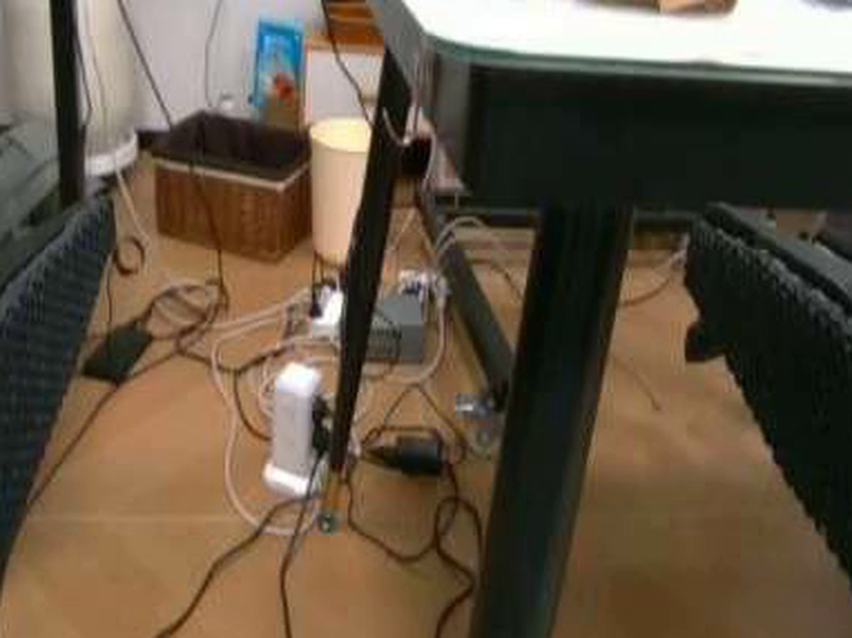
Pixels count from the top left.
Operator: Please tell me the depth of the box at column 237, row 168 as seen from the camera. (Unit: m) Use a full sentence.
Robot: Measured from the camera, the box at column 237, row 168 is 1.98 m away.
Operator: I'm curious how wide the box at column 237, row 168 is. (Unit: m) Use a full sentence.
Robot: The breadth of the box at column 237, row 168 is about 0.44 m.
